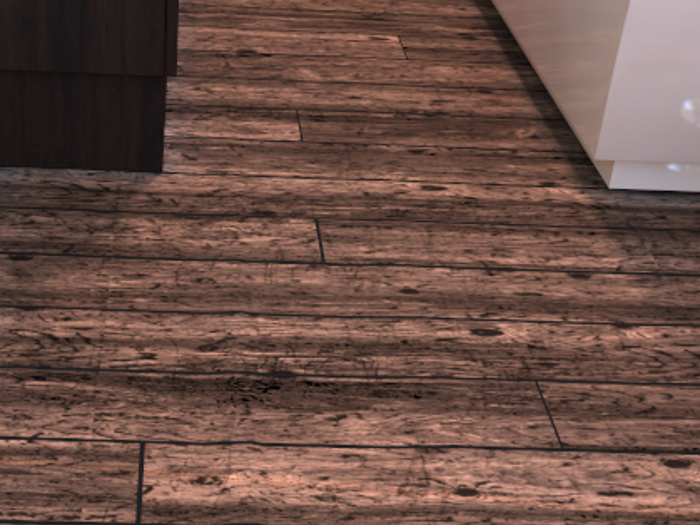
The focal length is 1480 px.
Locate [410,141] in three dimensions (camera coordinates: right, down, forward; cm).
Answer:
(13, -26, 329)

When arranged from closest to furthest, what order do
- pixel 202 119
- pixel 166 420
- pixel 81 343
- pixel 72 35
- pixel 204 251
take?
1. pixel 166 420
2. pixel 81 343
3. pixel 204 251
4. pixel 72 35
5. pixel 202 119

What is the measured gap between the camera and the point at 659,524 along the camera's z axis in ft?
6.50

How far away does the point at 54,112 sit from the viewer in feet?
9.63

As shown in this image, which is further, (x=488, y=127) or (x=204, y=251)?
(x=488, y=127)

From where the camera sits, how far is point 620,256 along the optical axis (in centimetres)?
280

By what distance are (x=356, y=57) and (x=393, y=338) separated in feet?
5.07

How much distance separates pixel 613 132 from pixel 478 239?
359 millimetres

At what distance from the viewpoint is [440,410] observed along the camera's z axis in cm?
221

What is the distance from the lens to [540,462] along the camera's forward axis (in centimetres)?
210

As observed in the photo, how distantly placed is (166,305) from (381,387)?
0.42 metres

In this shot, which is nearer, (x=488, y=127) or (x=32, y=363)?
(x=32, y=363)

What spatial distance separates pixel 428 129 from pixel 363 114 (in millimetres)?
162

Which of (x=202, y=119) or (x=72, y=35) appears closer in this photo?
(x=72, y=35)

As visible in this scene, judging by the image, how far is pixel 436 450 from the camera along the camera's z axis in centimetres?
211

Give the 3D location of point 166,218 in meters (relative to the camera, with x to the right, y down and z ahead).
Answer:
(-0.34, -0.08, 2.80)

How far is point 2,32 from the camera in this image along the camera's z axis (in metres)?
2.84

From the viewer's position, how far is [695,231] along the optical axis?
294cm

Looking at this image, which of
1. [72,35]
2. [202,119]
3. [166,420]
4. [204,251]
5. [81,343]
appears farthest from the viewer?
[202,119]

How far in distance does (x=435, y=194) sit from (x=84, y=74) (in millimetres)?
725

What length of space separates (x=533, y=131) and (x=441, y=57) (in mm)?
552

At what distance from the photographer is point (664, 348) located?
246cm

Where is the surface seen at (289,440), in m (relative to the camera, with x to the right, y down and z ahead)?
(-0.09, 0.25, 2.10)
